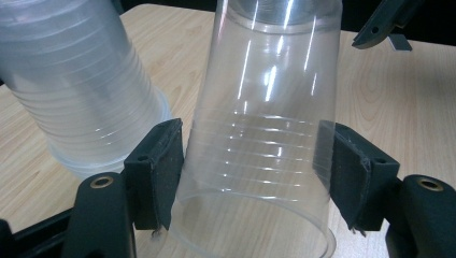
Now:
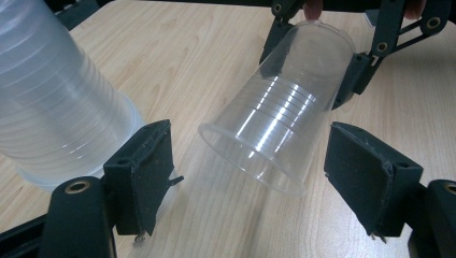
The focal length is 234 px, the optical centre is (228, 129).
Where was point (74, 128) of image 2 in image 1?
[112, 113]
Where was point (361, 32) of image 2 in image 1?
[385, 55]
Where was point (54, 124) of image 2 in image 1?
[94, 106]
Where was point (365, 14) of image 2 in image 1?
[388, 38]
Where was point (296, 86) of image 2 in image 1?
moved
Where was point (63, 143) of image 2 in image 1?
[99, 127]
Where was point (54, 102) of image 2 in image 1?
[98, 85]
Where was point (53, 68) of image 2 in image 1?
[103, 51]
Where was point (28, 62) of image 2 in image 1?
[83, 43]
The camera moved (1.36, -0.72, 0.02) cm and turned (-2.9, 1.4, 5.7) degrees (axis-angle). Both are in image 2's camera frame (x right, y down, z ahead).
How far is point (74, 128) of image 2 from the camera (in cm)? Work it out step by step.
Match in image 1: (112, 113)
Lens distortion: small
Corrected for the turn = (112, 113) rotated by (2.9, -1.4, -5.7) degrees = (103, 113)
Disparity in x = 103 − 74 = 29 px
Pixels from centre = 103 − 228 = -125 px
Depth = (focal length × move right − pixels from centre × move ahead) ÷ disparity = (234 × 1.36 − (-125) × 0.02) ÷ 29 = (318.24 − (-2.5)) ÷ 29 = 320.74 ÷ 29 = 11.1 cm
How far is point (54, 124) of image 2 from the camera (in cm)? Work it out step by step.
Match in image 1: (94, 106)
Lens distortion: small
Corrected for the turn = (94, 106) rotated by (2.9, -1.4, -5.7) degrees = (83, 108)
Disparity in x = 83 − 54 = 29 px
Pixels from centre = 83 − 228 = -145 px
Depth = (focal length × move right − pixels from centre × move ahead) ÷ disparity = (234 × 1.36 − (-145) × 0.02) ÷ 29 = (318.24 − (-2.9)) ÷ 29 = 321.14 ÷ 29 = 11.1 cm
